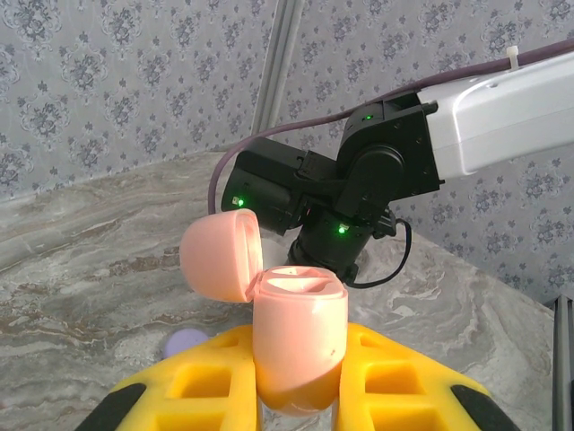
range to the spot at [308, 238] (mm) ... 299
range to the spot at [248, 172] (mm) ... 282
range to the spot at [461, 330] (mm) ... 500
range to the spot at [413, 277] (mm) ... 577
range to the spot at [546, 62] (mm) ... 213
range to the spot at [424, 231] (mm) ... 760
